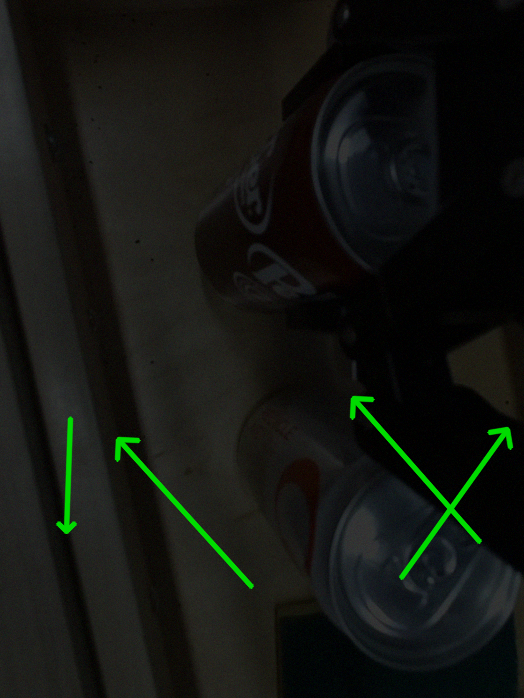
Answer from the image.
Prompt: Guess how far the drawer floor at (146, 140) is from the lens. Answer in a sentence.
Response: Seen from the camera, the drawer floor at (146, 140) lies at a depth of 22.0 centimetres.

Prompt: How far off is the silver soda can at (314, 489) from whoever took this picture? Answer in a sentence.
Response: As far as I can tell, the silver soda can at (314, 489) is 14.9 centimetres from the camera.

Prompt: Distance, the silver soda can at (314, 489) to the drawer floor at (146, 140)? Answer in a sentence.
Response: Going straight from the silver soda can at (314, 489) to the drawer floor at (146, 140) covers 15.8 centimetres.

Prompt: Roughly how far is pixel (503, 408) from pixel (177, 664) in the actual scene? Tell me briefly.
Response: The 3D distance between pixel (503, 408) and pixel (177, 664) comes to 18.8 centimetres.

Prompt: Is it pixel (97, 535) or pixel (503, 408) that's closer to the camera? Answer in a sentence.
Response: Between pixel (97, 535) and pixel (503, 408), the lens is nearest to pixel (97, 535).

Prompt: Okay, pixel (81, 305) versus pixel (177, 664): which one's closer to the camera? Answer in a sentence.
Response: Of pixel (81, 305) and pixel (177, 664), the one in front from the camera's view is pixel (81, 305).

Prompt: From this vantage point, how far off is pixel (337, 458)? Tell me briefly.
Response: Pixel (337, 458) has a depth from the camera of 15.1 centimetres.

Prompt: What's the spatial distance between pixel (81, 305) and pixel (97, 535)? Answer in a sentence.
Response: Measured in 3D, the distance from pixel (81, 305) to pixel (97, 535) is 6.0 centimetres.

